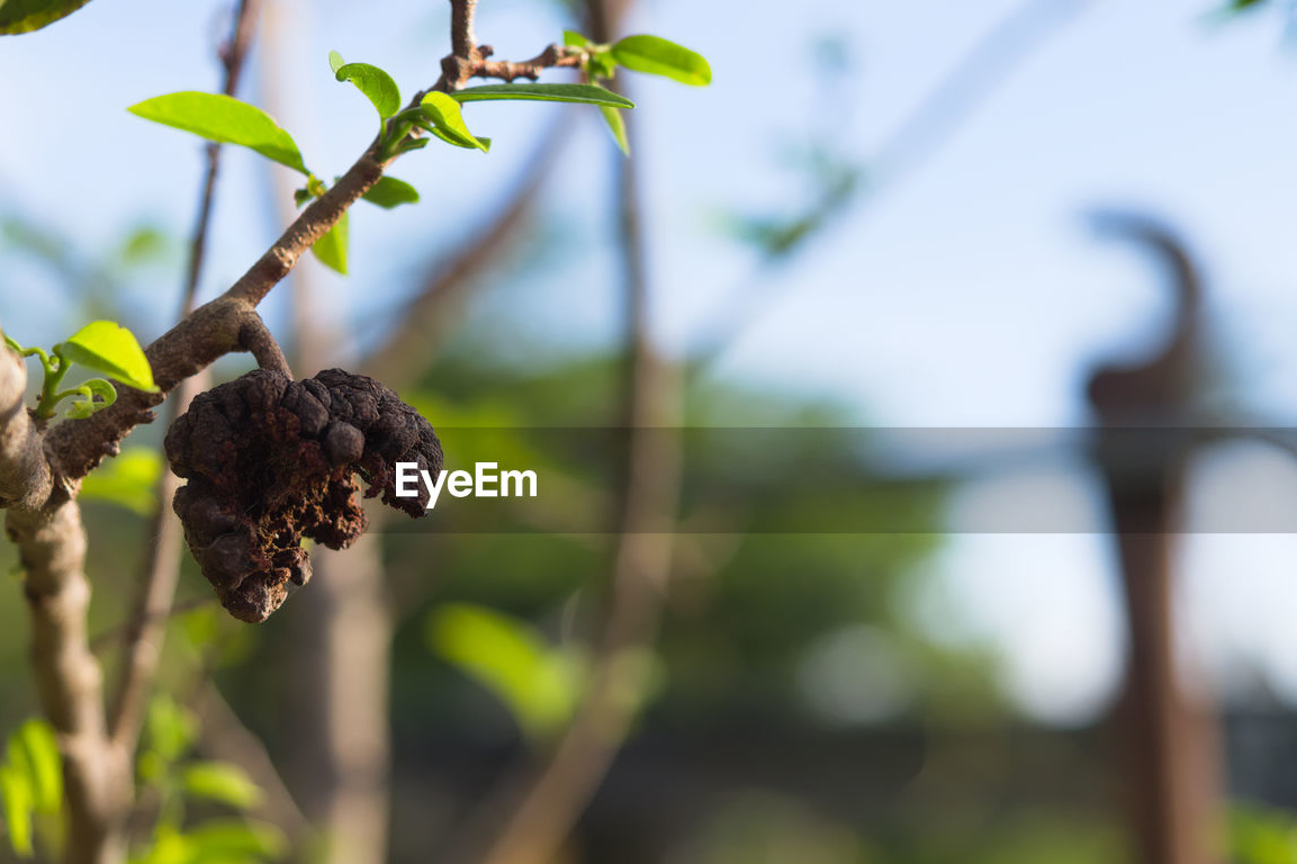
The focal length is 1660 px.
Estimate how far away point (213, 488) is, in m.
0.303
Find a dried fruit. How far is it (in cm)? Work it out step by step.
Pixel: (288, 475)
Endpoints: (187, 543), (395, 396)
Span in the image = √((395 - 187)² + (543 - 396)²) = 255 px
True span ≈ 4.6 cm
Distance from the camera = focal length × true span / span in the image = 1660 × 4.6 / 255 = 29.9 cm
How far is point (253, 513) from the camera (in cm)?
30.5
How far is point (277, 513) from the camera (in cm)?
30.8
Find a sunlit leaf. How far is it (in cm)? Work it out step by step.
Pixel: (545, 93)
Endpoints: (455, 92), (631, 101)
Span in the image = √((631 - 455)² + (101 - 92)²) = 176 px
True span ≈ 3.4 cm
Distance from the camera = focal length × true span / span in the image = 1660 × 3.4 / 176 = 32.1 cm
